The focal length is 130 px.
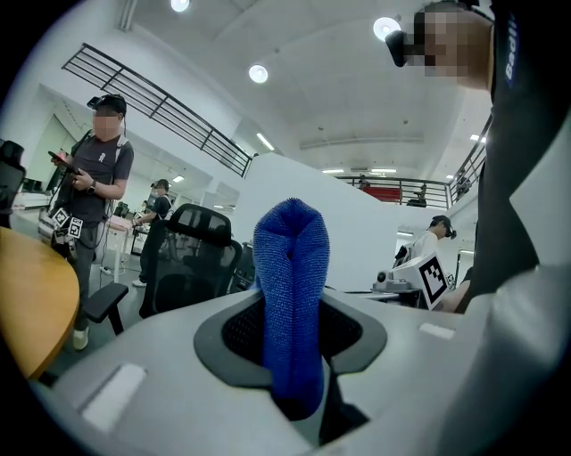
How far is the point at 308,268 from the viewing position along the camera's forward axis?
9.2 cm

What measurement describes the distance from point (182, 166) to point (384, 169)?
7.873 m

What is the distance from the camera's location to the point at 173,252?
56.4 cm

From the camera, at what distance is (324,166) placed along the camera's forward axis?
276.81 inches

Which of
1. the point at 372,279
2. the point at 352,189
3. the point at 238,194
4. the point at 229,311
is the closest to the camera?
the point at 229,311

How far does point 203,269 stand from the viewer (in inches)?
25.87

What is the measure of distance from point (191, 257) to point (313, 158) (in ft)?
23.948

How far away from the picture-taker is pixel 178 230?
0.590 meters

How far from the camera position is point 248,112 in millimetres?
3551

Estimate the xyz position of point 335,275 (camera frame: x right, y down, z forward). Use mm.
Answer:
(777, 843, 2027)

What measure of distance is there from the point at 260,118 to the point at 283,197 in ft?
11.063

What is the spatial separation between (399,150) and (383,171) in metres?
1.460

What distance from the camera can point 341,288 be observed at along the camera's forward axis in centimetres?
193.6

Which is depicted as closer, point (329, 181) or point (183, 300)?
point (183, 300)

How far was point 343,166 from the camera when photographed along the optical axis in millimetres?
6562

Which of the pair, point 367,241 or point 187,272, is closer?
point 187,272

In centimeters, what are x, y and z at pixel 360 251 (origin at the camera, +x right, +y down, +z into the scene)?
(117.1, 44.8, 198.1)

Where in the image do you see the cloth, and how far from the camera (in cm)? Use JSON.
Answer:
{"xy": [290, 303], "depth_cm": 8.7}
